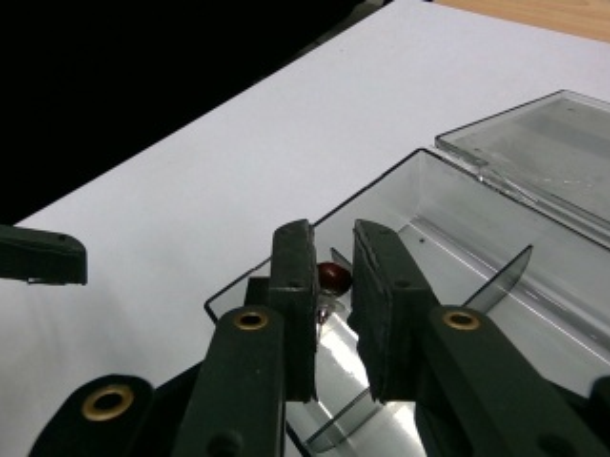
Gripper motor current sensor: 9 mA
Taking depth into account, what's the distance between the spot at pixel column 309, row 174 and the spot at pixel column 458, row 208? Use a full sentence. The straight-line distance between the spot at pixel column 309, row 174 and the spot at pixel column 458, row 208 is 4.0in.
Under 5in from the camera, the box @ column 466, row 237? No
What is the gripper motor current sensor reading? The gripper motor current sensor reads 9 mA.
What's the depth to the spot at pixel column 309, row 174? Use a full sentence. From the lens, the spot at pixel column 309, row 174 is about 10.5in away.
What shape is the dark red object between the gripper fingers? Round, like a bead
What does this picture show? A black robot gripper holds its fingers around a small dark red object over an open clear plastic box on a white table.
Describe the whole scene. A clear plastic container with dividers sits open on a white surface, its lid folded back to the right. Black gripper fingers reach over it from the bottom of the view, with a small dark red item between them. The area at the upper left is dark, and a strip of wood-coloured surface shows at the top right.
